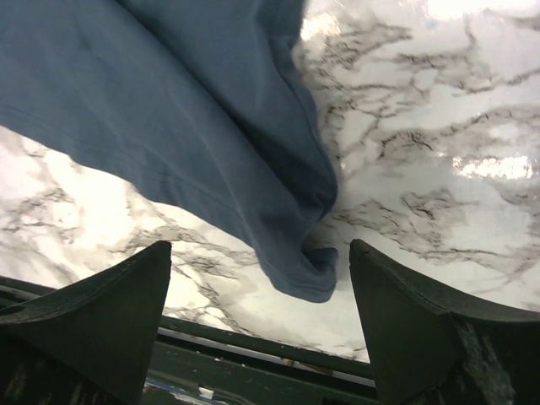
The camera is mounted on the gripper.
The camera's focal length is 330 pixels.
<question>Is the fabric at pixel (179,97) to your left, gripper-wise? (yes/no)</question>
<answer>yes</answer>
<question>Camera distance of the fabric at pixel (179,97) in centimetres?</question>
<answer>about 18.2 cm</answer>
